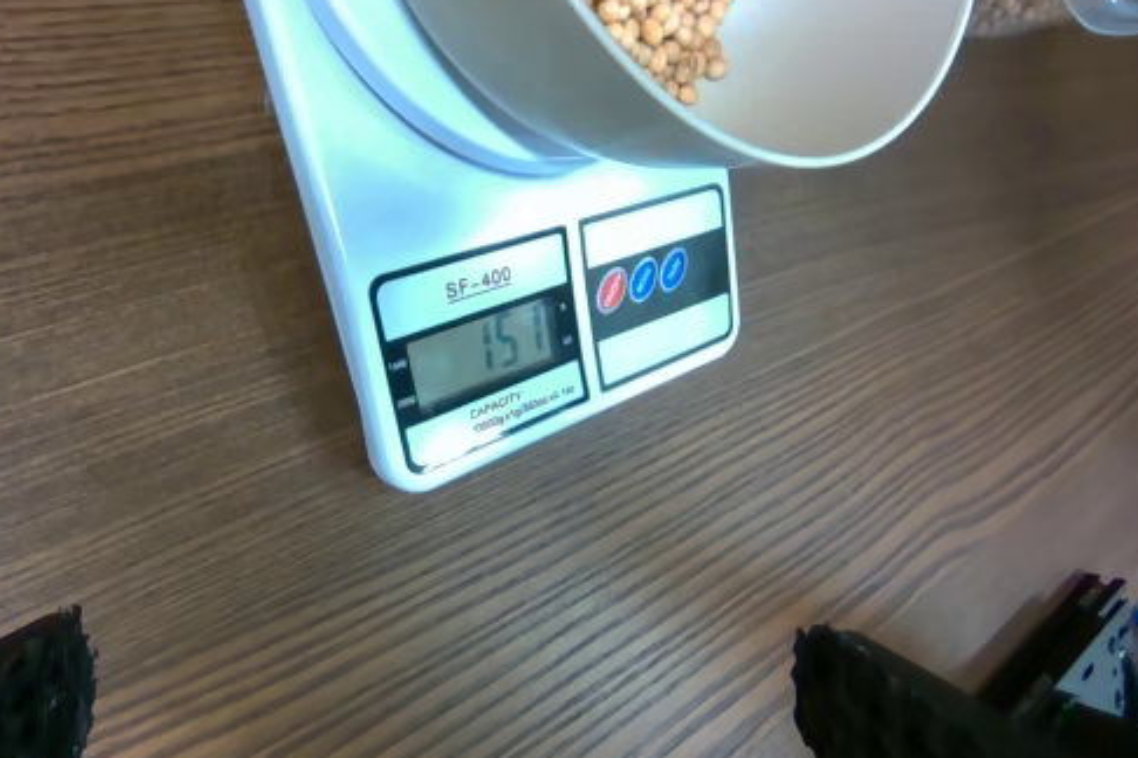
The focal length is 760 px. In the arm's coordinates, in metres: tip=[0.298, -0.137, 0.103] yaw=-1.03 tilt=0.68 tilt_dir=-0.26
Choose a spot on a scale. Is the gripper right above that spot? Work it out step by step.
Scale: at (532, 272)
Where the gripper would land: (232, 519)
Error right in the picture: about 0.080 m
Error up in the picture: about 0.069 m
Picture right, in the arm's axes = (cos(yaw), sin(yaw)) = (cos(-1.03), sin(-1.03)) = (0.515, -0.857)
Picture up, in the arm's axes = (-sin(yaw), cos(yaw)) = (0.857, 0.515)
Move = error right * picture right + error up * picture up = 0.080 * (0.515, -0.857) + 0.069 * (0.857, 0.515) = (0.100, -0.033) m
Target = tip + move = (0.298, -0.137) + (0.100, -0.033) = (0.398, -0.170) m
Distance to move = sqrt(0.100^2 + (-0.033)^2) = 0.105 m
Lined up (within 0.02 m)? 0.105 >= 0.02, so no
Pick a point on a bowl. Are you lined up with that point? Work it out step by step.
Bowl: at (839, 36)
Where the gripper would land: (232, 519)
Error right in the picture: about 0.141 m
Error up in the picture: about 0.131 m
Picture right, in the arm's axes = (cos(yaw), sin(yaw)) = (cos(-1.03), sin(-1.03)) = (0.515, -0.857)
Picture up, in the arm's axes = (-sin(yaw), cos(yaw)) = (0.857, 0.515)
Move = error right * picture right + error up * picture up = 0.141 * (0.515, -0.857) + 0.131 * (0.857, 0.515) = (0.185, -0.053) m
Target = tip + move = (0.298, -0.137) + (0.185, -0.053) = (0.483, -0.190) m
Distance to move = sqrt(0.185^2 + (-0.053)^2) = 0.192 m
Lined up (within 0.02 m)? 0.192 >= 0.02, so no
